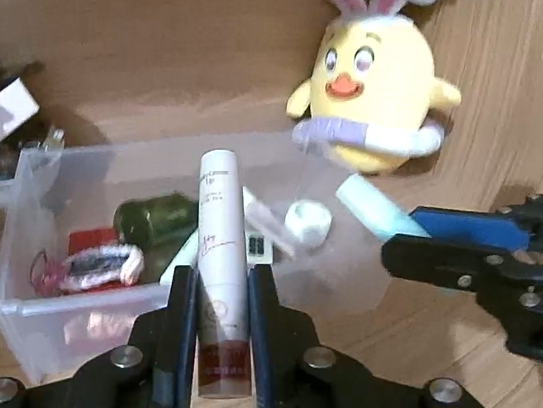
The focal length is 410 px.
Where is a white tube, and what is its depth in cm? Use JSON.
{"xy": [221, 270], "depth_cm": 11.8}
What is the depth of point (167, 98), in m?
0.447
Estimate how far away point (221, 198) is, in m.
0.136
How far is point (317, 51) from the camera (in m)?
0.495
